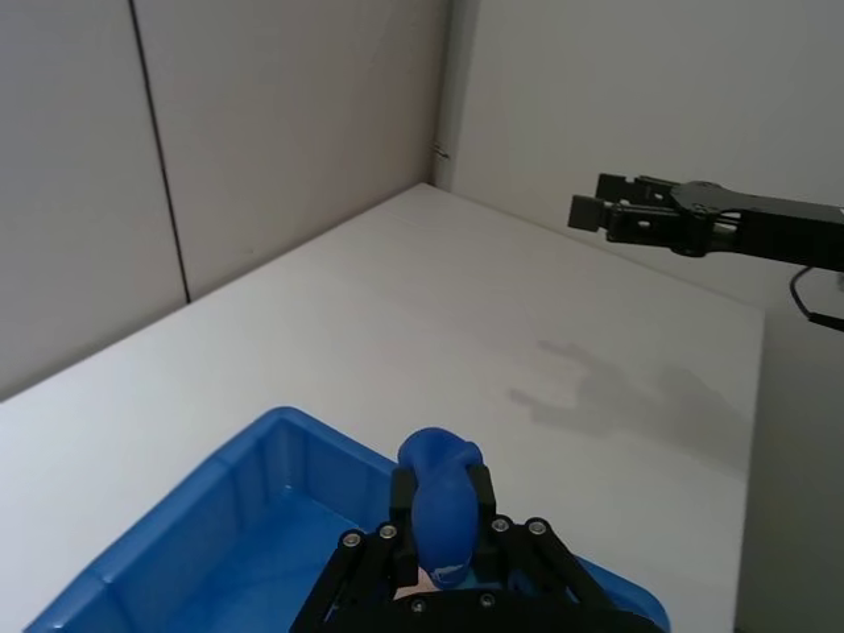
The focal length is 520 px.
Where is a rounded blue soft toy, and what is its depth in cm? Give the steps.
Pixel: (443, 513)
Edge pixels: (411, 513), (476, 500)
Span in pixels = √((476 - 411)² + (513 - 500)²) = 66 px
Physical span ≈ 2.0 cm
Distance from the camera = focal length · physical span / span in pixels = 520 · 2.0 / 66 = 15.8 cm
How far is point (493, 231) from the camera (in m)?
0.72
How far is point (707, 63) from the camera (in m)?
0.57
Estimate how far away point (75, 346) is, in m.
0.43
